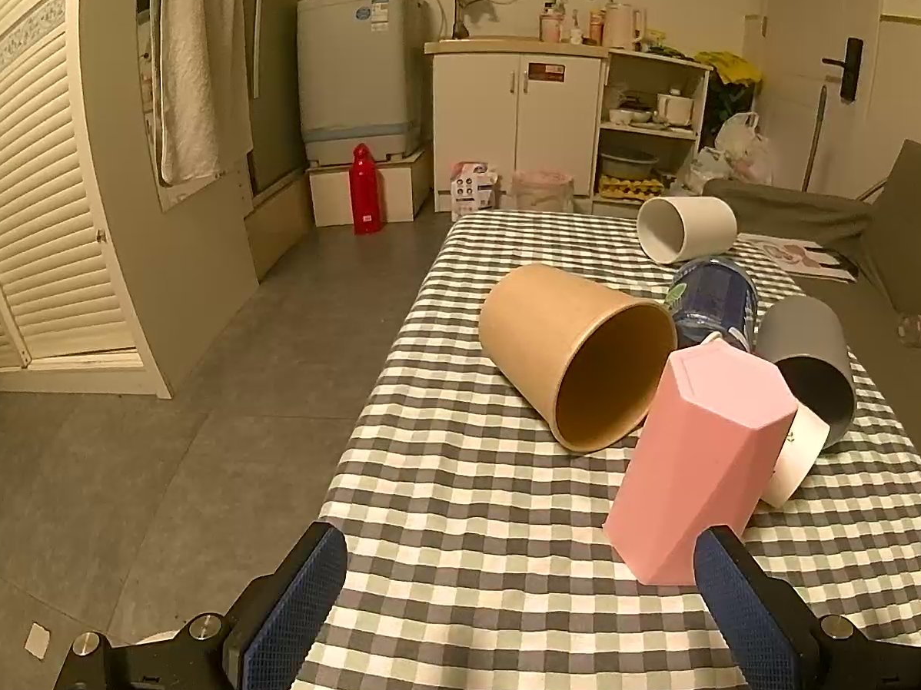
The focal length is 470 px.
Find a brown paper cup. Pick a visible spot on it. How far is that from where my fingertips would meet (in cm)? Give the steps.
Where the fingertips would meet: at (517, 523), depth ~ 13.1 cm
Brown paper cup: at (590, 323), depth ~ 21.4 cm
Ahead = object depth - fingertip depth = 21.4 - 13.1 = 8.3 cm
Right of the fingertips ~ 3.3 cm
Down from the fingertips ~ -7.0 cm
Straight-line distance = sqrt(ahead**2 + right**2 + down**2) = sqrt(8.3**2 + 3.3**2 + (-7.0)**2) = 11.3 cm
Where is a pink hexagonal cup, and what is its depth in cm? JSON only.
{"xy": [722, 413], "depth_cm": 14.7}
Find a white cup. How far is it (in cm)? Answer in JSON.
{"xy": [679, 229], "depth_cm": 46.4}
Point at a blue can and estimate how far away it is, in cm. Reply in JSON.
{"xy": [713, 295], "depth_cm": 28.1}
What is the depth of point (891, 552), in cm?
20.1
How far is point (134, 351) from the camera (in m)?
0.964
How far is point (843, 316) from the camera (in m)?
0.842
